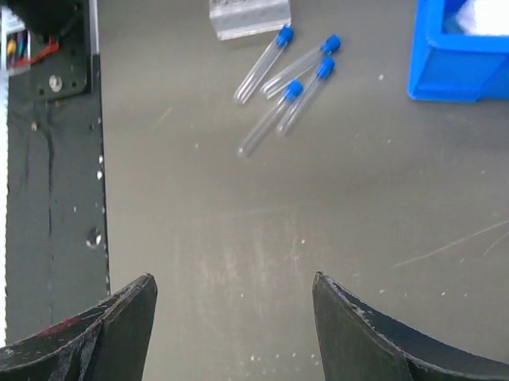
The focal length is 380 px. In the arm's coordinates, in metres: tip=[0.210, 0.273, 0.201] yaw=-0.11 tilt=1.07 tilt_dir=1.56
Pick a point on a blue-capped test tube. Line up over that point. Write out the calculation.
Blue-capped test tube: pixel (283, 38)
Where the gripper would land: (276, 296)
Error right in the image ≈ 0.011 m
Error up in the image ≈ 0.246 m
Image right, in the arm's axes = (cos(yaw), sin(yaw)) = (cos(-0.11), sin(-0.11)) = (0.994, -0.110)
Image up, in the arm's axes = (-sin(yaw), cos(yaw)) = (0.110, 0.994)
Move = error right · image right + error up · image up = 0.011 · (0.994, -0.110) + 0.246 · (0.110, 0.994) = (0.038, 0.243) m
New position = tip + move = (0.210, 0.273) + (0.038, 0.243) = (0.248, 0.516) m
Length of the move = √(0.038² + 0.243²) = 0.246 m
Lined up to begin with (within 0.02 m)? 0.246 ≥ 0.02, so no
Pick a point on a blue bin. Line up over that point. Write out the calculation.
Blue bin: pixel (459, 67)
Where the gripper would land: (276, 296)
Error right in the image ≈ 0.144 m
Error up in the image ≈ 0.168 m
Image right, in the arm's axes = (cos(yaw), sin(yaw)) = (cos(-0.11), sin(-0.11)) = (0.994, -0.110)
Image up, in the arm's axes = (-sin(yaw), cos(yaw)) = (0.110, 0.994)
Move = error right · image right + error up · image up = 0.144 · (0.994, -0.110) + 0.168 · (0.110, 0.994) = (0.162, 0.151) m
New position = tip + move = (0.210, 0.273) + (0.162, 0.151) = (0.372, 0.424) m
Length of the move = √(0.162² + 0.151²) = 0.221 m
Lined up to begin with (within 0.02 m)? 0.221 ≥ 0.02, so no
